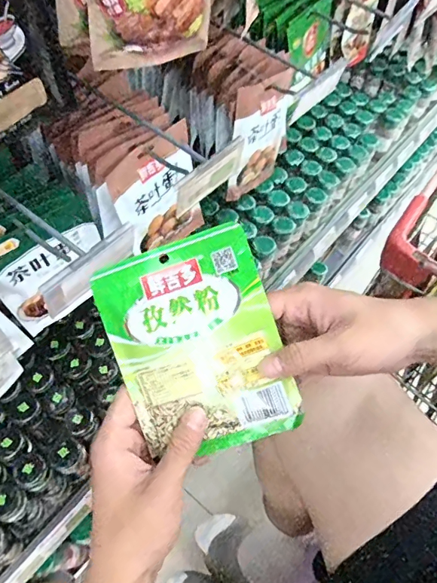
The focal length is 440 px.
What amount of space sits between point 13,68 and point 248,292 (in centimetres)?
23.7

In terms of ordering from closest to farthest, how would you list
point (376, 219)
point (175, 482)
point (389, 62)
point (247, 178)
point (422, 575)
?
1. point (175, 482)
2. point (422, 575)
3. point (247, 178)
4. point (389, 62)
5. point (376, 219)

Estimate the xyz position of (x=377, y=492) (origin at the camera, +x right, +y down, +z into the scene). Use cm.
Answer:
(16.7, 21.1, 46.6)

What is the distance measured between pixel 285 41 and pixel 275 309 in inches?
20.67

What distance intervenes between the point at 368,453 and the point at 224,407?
0.228 m

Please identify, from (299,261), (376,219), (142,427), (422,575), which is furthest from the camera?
(376,219)

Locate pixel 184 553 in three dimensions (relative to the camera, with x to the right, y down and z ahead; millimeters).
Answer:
(-66, 515, 872)

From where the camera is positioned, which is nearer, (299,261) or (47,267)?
(47,267)

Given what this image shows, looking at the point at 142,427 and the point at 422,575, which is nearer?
the point at 142,427

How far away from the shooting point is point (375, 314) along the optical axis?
0.313m

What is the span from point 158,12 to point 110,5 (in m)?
0.042

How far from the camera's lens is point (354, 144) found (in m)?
0.860

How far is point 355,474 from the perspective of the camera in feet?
1.555

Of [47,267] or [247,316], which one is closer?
[247,316]

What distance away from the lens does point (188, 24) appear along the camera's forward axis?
1.321 ft

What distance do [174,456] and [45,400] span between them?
1.139 ft

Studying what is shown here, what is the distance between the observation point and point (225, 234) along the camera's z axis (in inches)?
12.66

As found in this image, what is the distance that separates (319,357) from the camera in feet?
1.014

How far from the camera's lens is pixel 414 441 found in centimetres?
45.5

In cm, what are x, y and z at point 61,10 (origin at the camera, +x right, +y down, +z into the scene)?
(-12.9, -23.2, 36.4)

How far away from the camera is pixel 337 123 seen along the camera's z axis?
2.921 ft

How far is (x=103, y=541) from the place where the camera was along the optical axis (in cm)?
29.7

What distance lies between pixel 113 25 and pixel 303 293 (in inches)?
10.77
